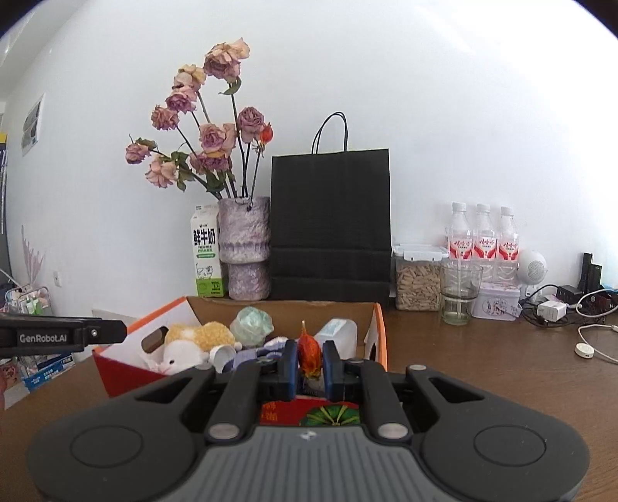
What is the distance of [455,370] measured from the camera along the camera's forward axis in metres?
0.342

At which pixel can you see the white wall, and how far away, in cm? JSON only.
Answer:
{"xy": [425, 97], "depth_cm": 53.6}

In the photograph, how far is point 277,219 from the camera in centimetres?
59.9

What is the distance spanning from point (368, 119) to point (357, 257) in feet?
1.099

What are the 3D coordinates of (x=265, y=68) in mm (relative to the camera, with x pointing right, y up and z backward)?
(-117, 563, -610)

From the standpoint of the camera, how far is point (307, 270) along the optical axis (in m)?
0.605

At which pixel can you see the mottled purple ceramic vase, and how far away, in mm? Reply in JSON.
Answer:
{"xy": [247, 247], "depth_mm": 623}

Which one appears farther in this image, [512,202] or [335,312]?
[512,202]

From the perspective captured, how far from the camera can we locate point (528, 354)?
0.346 meters

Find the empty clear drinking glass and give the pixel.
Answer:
(460, 294)

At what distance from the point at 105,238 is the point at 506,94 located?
54.73 inches

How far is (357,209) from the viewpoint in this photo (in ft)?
1.797

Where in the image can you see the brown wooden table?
(483, 386)

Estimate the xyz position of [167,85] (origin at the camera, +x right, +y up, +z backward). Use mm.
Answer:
(-462, 628, -690)

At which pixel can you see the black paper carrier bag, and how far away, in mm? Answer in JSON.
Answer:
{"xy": [330, 224], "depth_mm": 573}

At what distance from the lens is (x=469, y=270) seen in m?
0.487

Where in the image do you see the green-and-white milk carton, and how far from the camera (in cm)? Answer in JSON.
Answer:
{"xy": [207, 251], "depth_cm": 67.9}

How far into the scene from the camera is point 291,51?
1.905ft

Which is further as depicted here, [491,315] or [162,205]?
[162,205]

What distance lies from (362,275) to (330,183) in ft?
0.649

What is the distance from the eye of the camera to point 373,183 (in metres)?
0.521

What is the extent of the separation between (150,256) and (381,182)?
2.510ft

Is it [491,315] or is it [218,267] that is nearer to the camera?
[491,315]
